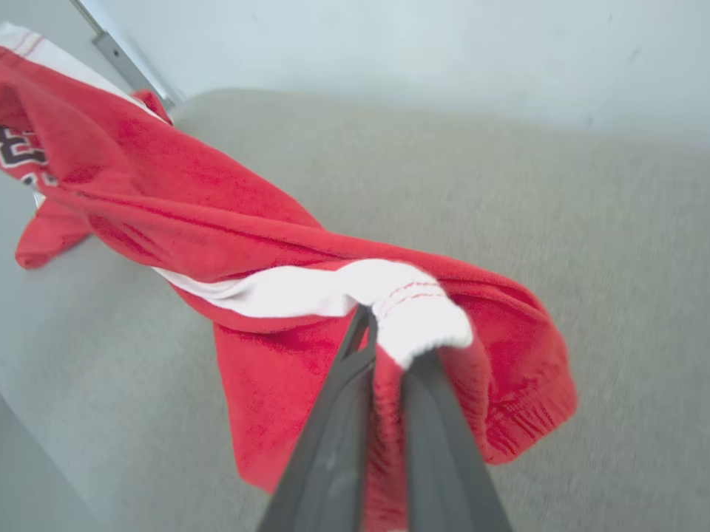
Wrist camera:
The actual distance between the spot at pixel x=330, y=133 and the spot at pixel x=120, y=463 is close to 41 centimeters.
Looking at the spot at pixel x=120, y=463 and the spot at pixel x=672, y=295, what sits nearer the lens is the spot at pixel x=672, y=295.
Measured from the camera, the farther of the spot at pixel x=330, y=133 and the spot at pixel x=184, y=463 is the spot at pixel x=330, y=133.
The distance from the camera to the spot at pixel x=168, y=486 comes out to 28 centimeters.
